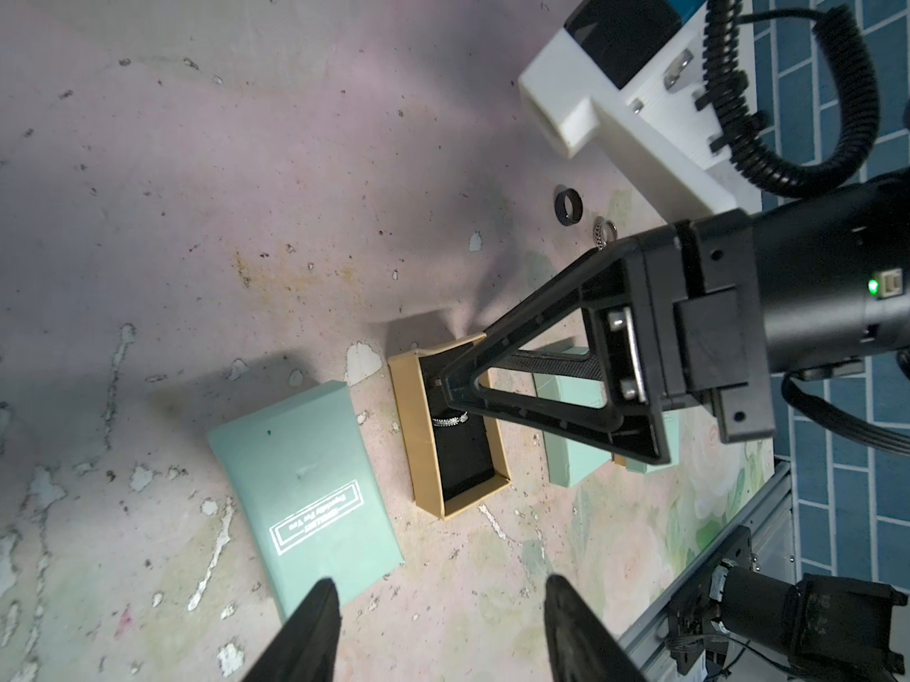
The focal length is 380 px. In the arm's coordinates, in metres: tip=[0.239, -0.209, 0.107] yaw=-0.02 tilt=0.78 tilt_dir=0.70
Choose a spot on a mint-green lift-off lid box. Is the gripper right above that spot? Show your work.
Mint-green lift-off lid box: at (291, 450)
Spot straight below the gripper: (338, 507)
Error right in the image ≈ -0.017 m
Error up in the image ≈ 0.023 m
Image right, in the arm's axes = (cos(yaw), sin(yaw)) = (cos(-0.02), sin(-0.02)) = (1.000, -0.020)
Image up, in the arm's axes = (-sin(yaw), cos(yaw)) = (0.020, 1.000)
Move = error right · image right + error up · image up = -0.017 · (1.000, -0.020) + 0.023 · (0.020, 1.000) = (-0.017, 0.023) m
New position = tip + move = (0.239, -0.209) + (-0.017, 0.023) = (0.222, -0.186) m
Length of the move = √((-0.017)² + 0.023²) = 0.029 m
Lined up (within 0.02 m)? 0.029 ≥ 0.02, so no
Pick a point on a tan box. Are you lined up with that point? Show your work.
Tan box: at (405, 367)
Spot straight below the gripper: (338, 507)
Error right in the image ≈ 0.038 m
Error up in the image ≈ 0.051 m
Image right, in the arm's axes = (cos(yaw), sin(yaw)) = (cos(-0.02), sin(-0.02)) = (1.000, -0.020)
Image up, in the arm's axes = (-sin(yaw), cos(yaw)) = (0.020, 1.000)
Move = error right · image right + error up · image up = 0.038 · (1.000, -0.020) + 0.051 · (0.020, 1.000) = (0.039, 0.050) m
New position = tip + move = (0.239, -0.209) + (0.039, 0.050) = (0.278, -0.159) m
Length of the move = √(0.039² + 0.050²) = 0.063 m
Lined up (within 0.02 m)? 0.063 ≥ 0.02, so no
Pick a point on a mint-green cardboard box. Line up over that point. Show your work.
Mint-green cardboard box: at (575, 460)
Spot straight below the gripper: (338, 507)
Error right in the image ≈ 0.170 m
Error up in the image ≈ -0.008 m, after correcting for the viewing angle (in raw pixels, the point is above the landing spot)
Image right, in the arm's axes = (cos(yaw), sin(yaw)) = (cos(-0.02), sin(-0.02)) = (1.000, -0.020)
Image up, in the arm's axes = (-sin(yaw), cos(yaw)) = (0.020, 1.000)
Move = error right · image right + error up · image up = 0.170 · (1.000, -0.020) + (-0.008) · (0.020, 1.000) = (0.170, -0.011) m
New position = tip + move = (0.239, -0.209) + (0.170, -0.011) = (0.409, -0.220) m
Length of the move = √(0.170² + (-0.011)²) = 0.170 m
Lined up already (within 0.02 m)? 0.170 ≥ 0.02, so no
